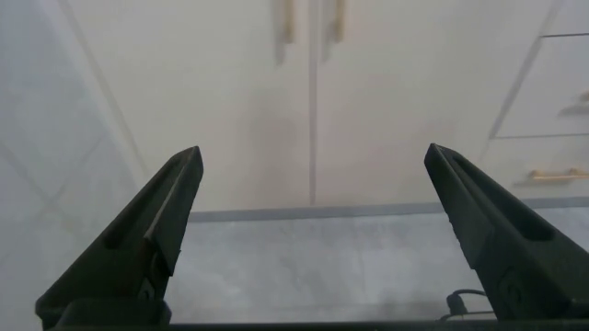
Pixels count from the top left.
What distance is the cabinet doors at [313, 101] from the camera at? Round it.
Estimated at 0.59 m.
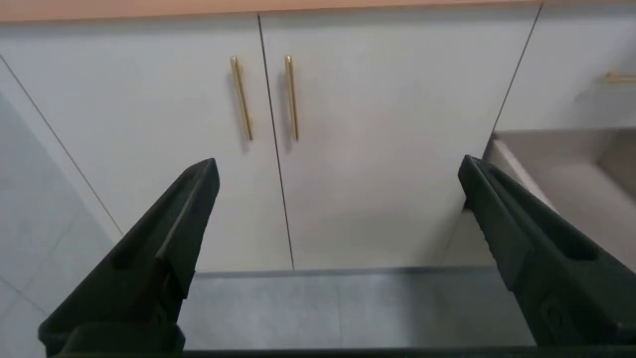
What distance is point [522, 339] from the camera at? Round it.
Estimated at 0.83 m.
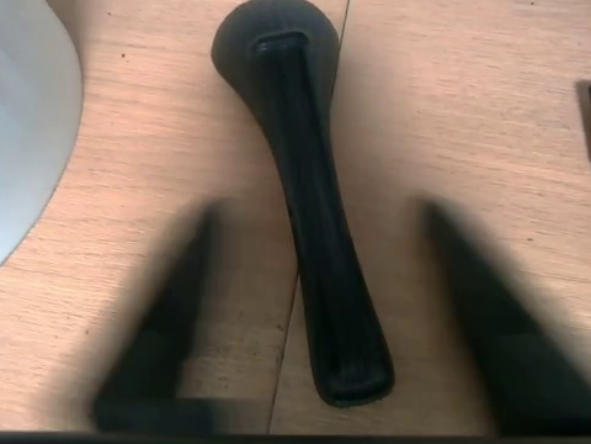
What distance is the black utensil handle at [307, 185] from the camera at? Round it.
Estimated at 0.11 m.
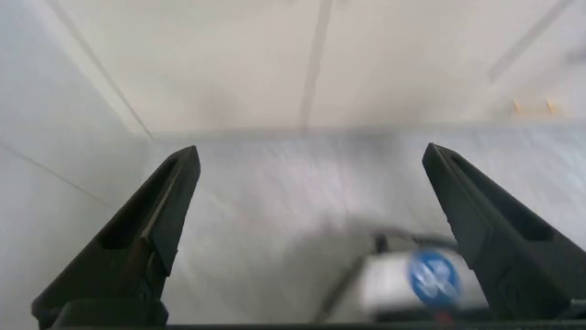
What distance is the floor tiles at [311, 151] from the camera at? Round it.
Estimated at 0.91 m.
